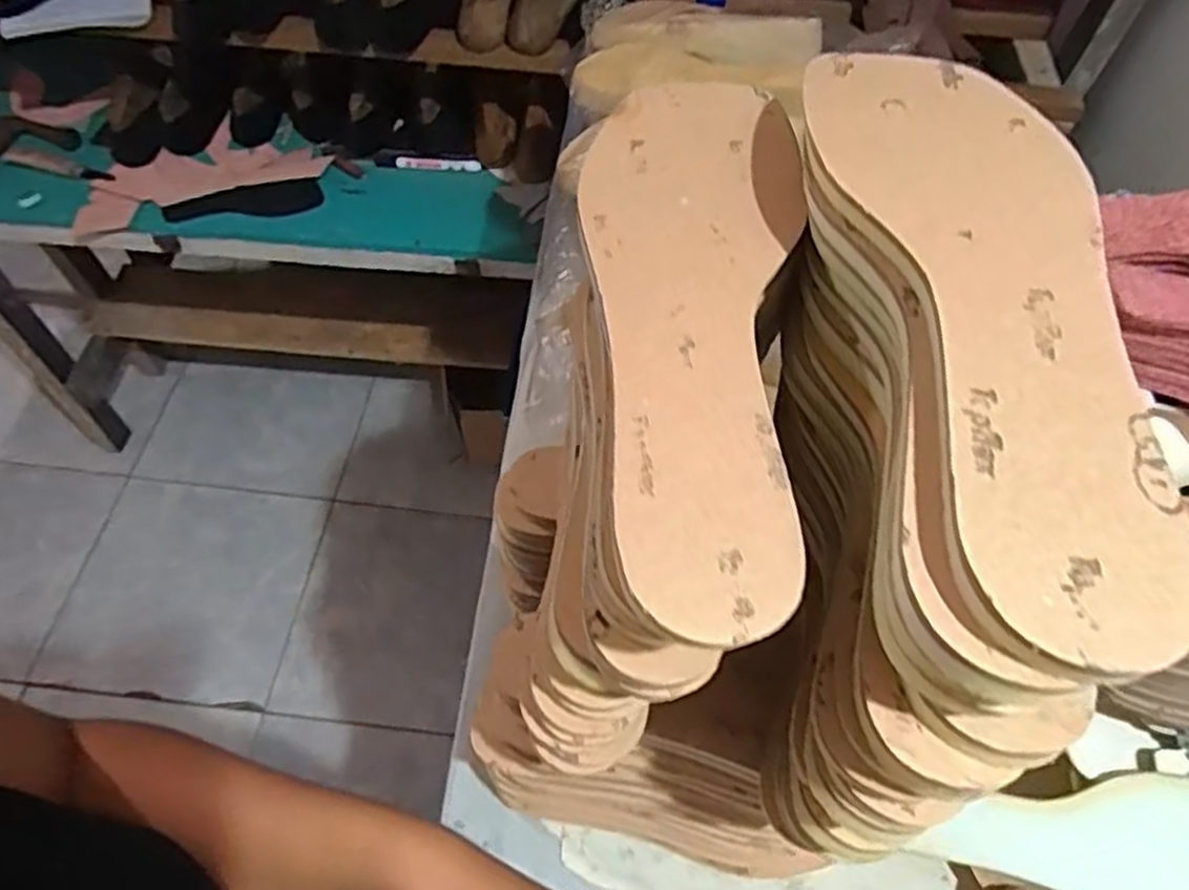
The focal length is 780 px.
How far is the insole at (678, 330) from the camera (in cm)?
26.4
